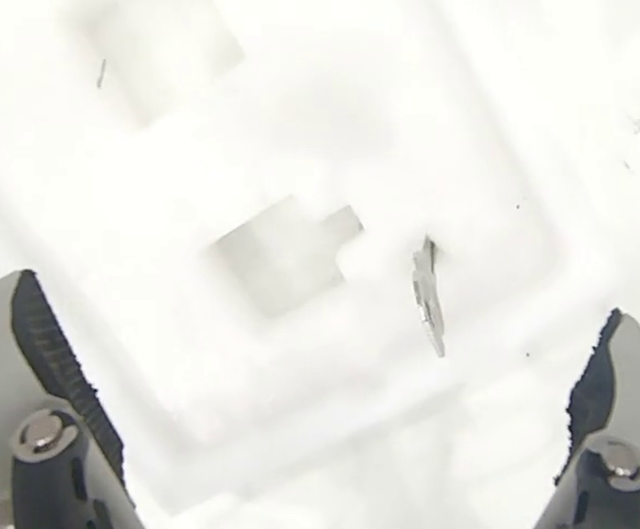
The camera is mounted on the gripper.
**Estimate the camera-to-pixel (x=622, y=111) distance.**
About 8.0 inches.

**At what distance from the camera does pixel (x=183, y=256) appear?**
About 7.8 inches.

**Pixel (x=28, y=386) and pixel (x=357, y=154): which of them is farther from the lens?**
Pixel (x=357, y=154).

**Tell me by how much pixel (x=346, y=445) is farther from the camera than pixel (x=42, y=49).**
About 2.5 inches.

